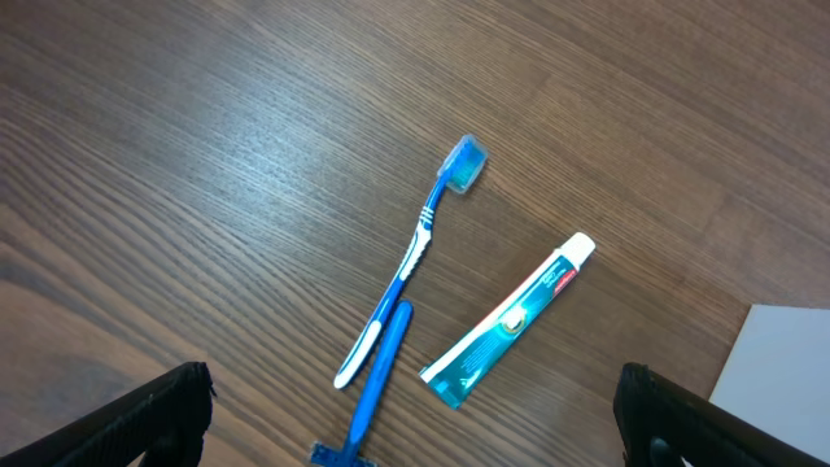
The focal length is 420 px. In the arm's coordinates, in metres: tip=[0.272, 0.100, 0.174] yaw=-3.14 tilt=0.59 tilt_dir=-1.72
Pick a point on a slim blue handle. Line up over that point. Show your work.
Slim blue handle: pixel (393, 337)
Where the gripper would land: (385, 321)
Error right in the image ≈ 0.005 m
Error up in the image ≈ -0.010 m
Image right, in the arm's axes = (cos(yaw), sin(yaw)) = (cos(-3.14), sin(-3.14)) = (-1.000, -0.002)
Image up, in the arm's axes = (-sin(yaw), cos(yaw)) = (0.002, -1.000)
Move = error right · image right + error up · image up = 0.005 · (-1.000, -0.002) + (-0.010) · (0.002, -1.000) = (-0.005, 0.010) m
Goal = tip + move = (0.272, 0.100) + (-0.005, 0.010) = (0.267, 0.110) m
Distance to move = √((-0.005)² + 0.010²) = 0.011 m
Lined up before the move (within 0.02 m)? 0.011 < 0.02, so yes
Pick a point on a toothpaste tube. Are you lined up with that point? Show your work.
Toothpaste tube: pixel (457, 371)
Where the gripper would land: (385, 321)
Error right in the image ≈ 0.047 m
Error up in the image ≈ -0.032 m
Image right, in the arm's axes = (cos(yaw), sin(yaw)) = (cos(-3.14), sin(-3.14)) = (-1.000, -0.002)
Image up, in the arm's axes = (-sin(yaw), cos(yaw)) = (0.002, -1.000)
Move = error right · image right + error up · image up = 0.047 · (-1.000, -0.002) + (-0.032) · (0.002, -1.000) = (-0.047, 0.032) m
Goal = tip + move = (0.272, 0.100) + (-0.047, 0.032) = (0.225, 0.132) m
Distance to move = √((-0.047)² + 0.032²) = 0.057 m
Lined up (within 0.02 m)? 0.057 ≥ 0.02, so no
